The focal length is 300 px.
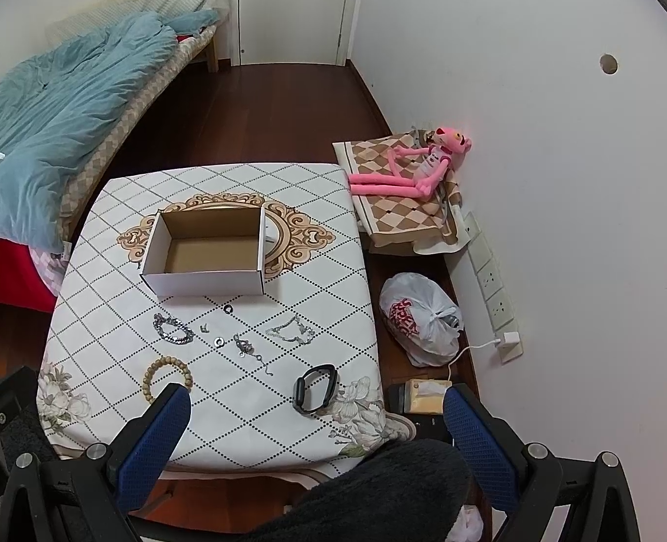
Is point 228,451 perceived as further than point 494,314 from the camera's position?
No

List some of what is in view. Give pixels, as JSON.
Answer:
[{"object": "thin silver chain", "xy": [291, 332]}]

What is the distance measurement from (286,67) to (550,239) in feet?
7.641

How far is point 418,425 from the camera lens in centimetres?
74.4

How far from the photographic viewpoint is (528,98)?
20.51 inches

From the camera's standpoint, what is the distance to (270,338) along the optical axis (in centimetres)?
41.6

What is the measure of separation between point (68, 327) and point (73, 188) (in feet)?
1.374

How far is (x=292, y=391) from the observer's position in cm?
38.0

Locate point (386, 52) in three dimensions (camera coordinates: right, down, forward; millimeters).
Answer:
(307, -1219, 1332)

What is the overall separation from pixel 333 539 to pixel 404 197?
0.912 meters

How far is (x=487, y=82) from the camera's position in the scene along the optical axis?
0.651m

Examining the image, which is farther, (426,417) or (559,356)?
(426,417)

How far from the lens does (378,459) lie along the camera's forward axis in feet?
1.084

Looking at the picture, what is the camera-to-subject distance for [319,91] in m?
1.791

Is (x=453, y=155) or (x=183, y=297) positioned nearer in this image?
(x=183, y=297)

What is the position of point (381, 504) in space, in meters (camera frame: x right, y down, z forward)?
(0.057, 0.253, 0.255)

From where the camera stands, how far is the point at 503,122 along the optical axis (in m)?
0.634

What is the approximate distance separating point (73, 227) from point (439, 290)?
1.039 metres
